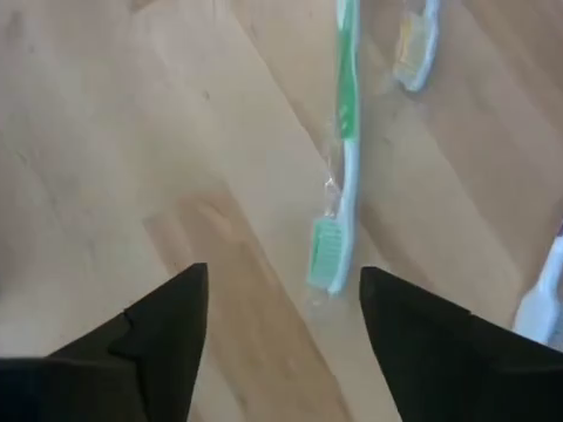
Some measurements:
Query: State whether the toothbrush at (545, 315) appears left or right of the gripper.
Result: Right.
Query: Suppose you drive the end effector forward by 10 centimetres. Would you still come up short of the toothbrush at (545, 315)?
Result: No.
